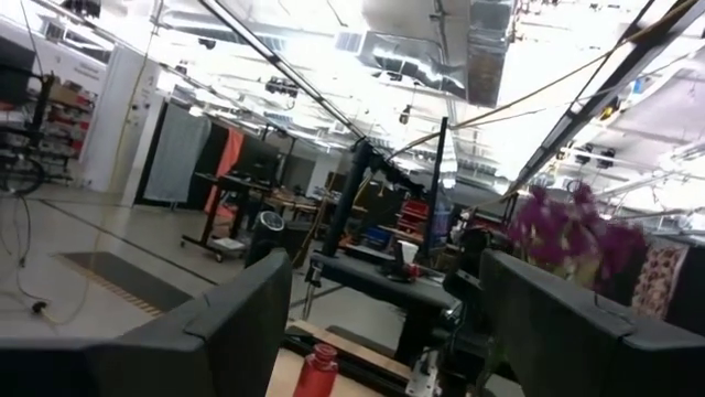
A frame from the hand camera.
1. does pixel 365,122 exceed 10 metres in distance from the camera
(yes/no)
No.
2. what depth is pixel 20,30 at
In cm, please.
Around 441.6 centimetres.
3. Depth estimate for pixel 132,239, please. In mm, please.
Around 3794 millimetres.
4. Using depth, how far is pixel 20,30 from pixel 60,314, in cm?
Around 436.8 centimetres.
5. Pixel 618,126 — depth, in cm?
Around 408.4 centimetres.
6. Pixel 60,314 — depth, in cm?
Around 209.7 centimetres.
